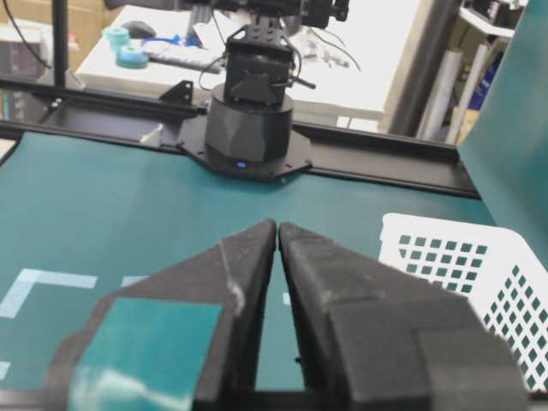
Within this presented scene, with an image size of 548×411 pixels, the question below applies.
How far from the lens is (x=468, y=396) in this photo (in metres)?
0.078

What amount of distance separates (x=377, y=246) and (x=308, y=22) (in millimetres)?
304

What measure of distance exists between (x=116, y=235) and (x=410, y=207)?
42.5 cm

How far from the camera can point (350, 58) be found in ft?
5.493

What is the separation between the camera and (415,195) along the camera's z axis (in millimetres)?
856

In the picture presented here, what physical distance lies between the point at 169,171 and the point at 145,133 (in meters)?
0.144

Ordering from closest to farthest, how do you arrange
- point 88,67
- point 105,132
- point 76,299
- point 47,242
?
point 76,299
point 47,242
point 105,132
point 88,67

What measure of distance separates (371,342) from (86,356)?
0.134 ft

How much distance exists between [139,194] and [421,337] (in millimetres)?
666

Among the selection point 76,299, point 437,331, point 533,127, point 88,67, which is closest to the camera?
point 437,331

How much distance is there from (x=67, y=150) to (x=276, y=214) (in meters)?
0.312

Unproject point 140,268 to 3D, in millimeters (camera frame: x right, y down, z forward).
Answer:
(-138, 59, 592)

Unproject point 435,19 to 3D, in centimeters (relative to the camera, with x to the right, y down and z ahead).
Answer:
(87.1, -102.7, 293.8)

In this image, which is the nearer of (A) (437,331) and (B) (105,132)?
(A) (437,331)

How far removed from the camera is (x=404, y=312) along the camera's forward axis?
0.085 meters

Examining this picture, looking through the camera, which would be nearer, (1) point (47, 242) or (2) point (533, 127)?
(1) point (47, 242)

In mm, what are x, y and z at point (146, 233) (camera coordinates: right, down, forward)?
(-144, 23, 648)

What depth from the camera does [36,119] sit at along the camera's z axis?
93.6 centimetres

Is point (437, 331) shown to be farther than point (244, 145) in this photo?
No

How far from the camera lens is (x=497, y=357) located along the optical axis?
7.9cm

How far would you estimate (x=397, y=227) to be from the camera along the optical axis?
53.2 centimetres

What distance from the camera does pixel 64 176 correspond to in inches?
28.50

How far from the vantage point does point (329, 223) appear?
0.738m
